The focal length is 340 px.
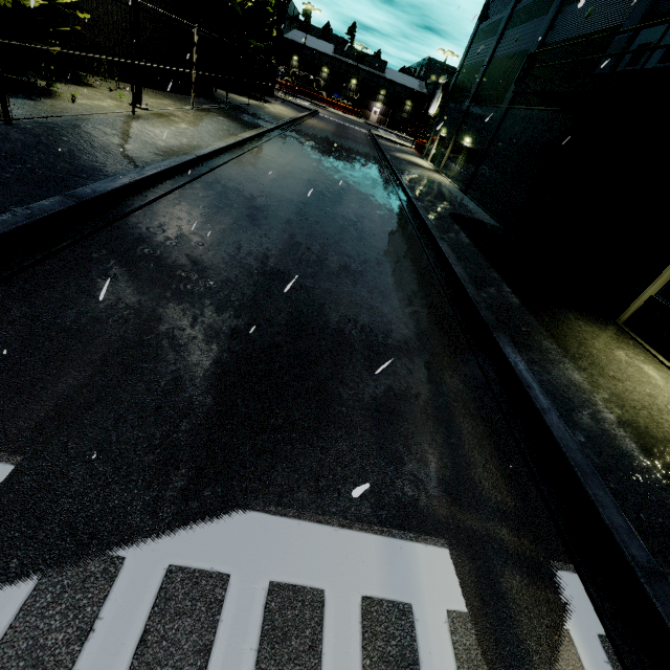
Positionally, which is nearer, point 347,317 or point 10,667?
point 10,667

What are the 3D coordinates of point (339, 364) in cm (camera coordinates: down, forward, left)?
(41, 457, -6)

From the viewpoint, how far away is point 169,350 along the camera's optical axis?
3.84 metres

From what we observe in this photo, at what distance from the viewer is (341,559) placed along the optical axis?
2.67m

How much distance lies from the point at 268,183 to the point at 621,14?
15574 millimetres

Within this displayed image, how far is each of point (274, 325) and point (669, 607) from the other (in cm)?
491

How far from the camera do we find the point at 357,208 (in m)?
11.4

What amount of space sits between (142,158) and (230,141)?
154 inches

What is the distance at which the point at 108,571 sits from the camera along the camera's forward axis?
2189 mm

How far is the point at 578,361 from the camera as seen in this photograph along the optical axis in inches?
279

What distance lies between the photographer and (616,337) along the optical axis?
8.68m

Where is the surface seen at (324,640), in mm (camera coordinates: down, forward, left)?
(2048, 2248, 74)

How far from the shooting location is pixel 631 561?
3.16 m

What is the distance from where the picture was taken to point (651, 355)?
8.44 metres

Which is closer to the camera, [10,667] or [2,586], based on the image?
[10,667]

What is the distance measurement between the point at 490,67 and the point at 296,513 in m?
32.5

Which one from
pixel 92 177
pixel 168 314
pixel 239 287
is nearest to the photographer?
pixel 168 314

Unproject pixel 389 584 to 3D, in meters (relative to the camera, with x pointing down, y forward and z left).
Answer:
(1.96, 2.63, -0.43)

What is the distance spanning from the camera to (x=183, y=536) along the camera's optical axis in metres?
2.47

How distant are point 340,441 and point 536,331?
6554 mm

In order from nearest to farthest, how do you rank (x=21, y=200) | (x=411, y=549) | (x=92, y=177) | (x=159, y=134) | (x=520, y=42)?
(x=411, y=549)
(x=21, y=200)
(x=92, y=177)
(x=159, y=134)
(x=520, y=42)

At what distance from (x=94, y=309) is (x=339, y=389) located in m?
3.09

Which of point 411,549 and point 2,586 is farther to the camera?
point 411,549
